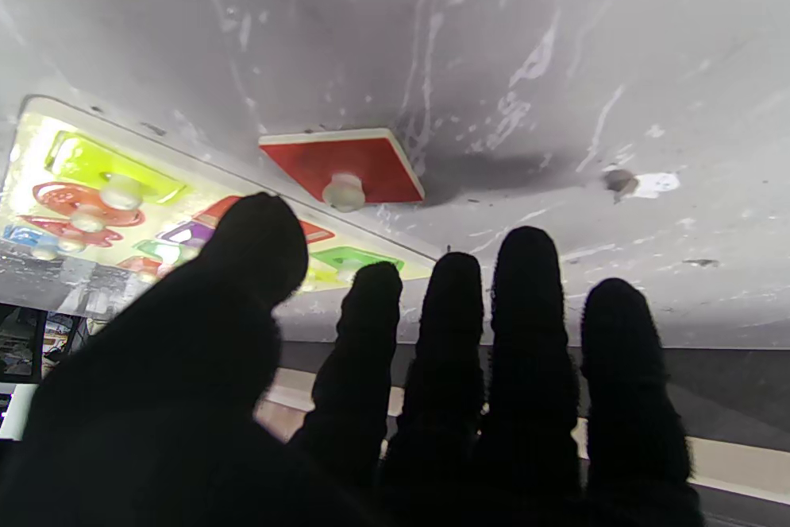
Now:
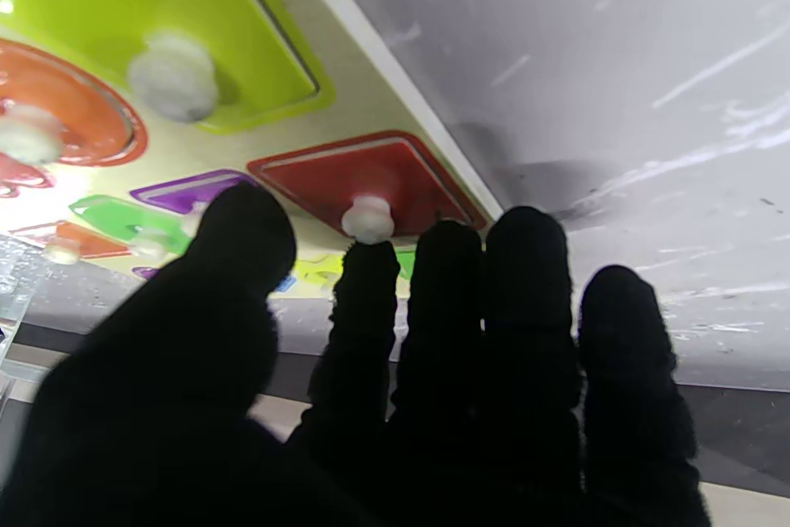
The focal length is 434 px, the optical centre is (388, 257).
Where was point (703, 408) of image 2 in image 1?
[726, 371]
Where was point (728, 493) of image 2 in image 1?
[751, 452]
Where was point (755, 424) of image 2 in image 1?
[778, 383]
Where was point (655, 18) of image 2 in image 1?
[288, 141]
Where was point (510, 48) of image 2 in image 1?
[251, 157]
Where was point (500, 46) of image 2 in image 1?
[245, 157]
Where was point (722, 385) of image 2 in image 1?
[741, 345]
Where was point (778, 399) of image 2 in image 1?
out of view
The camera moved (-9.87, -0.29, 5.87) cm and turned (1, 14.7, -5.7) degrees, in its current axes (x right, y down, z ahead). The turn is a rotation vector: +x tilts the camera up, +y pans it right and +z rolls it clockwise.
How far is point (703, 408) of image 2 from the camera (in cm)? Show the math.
Match in image 1: (726, 371)
Lens distortion: small
Corrected for the turn = (726, 371) rotated by (-1, -14.7, 5.7) degrees = (565, 386)
Parallax in x = 565 − 703 = -138 px
Pixels from centre = 565 − 388 = 177 px
Depth = (focal length × move right − pixels from centre × move ahead) ÷ parallax = (434 × (-9.87) − 177 × 5.87) ÷ (-138) = (-4283.58 − 1038.99) ÷ (-138) = -5322.57 ÷ (-138) = 38.6 cm
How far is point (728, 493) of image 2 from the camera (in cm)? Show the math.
Match in image 1: (751, 452)
Lens distortion: small
Corrected for the turn = (751, 452) rotated by (-1, -14.7, 5.7) degrees = (577, 457)
Parallax in x = 577 − 728 = -151 px
Pixels from centre = 577 − 388 = 189 px
Depth = (focal length × move right − pixels from centre × move ahead) ÷ parallax = (434 × (-9.87) − 189 × 5.87) ÷ (-151) = (-4283.58 − 1109.43) ÷ (-151) = -5393.01 ÷ (-151) = 35.7 cm
